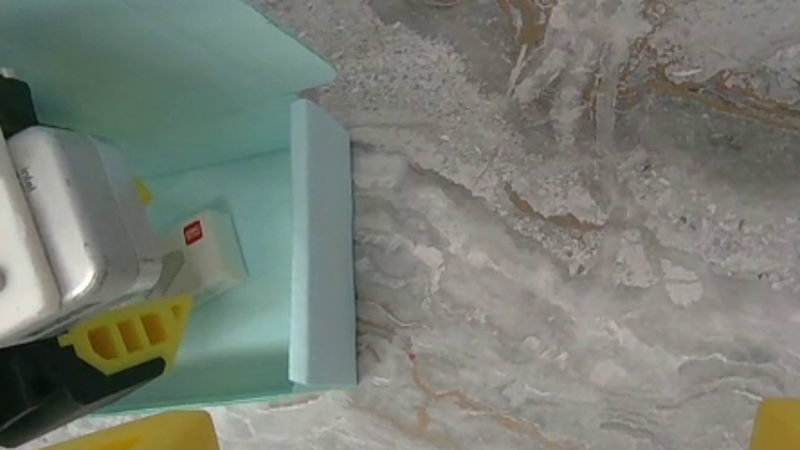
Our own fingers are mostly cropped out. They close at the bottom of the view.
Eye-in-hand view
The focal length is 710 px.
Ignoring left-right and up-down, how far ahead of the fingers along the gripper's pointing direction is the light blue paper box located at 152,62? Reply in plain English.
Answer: Looking down the gripper's axis, the fingertips are behind the light blue paper box located at 152,62 by 14.3 cm.
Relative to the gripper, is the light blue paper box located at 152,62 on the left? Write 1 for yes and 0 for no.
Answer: 1
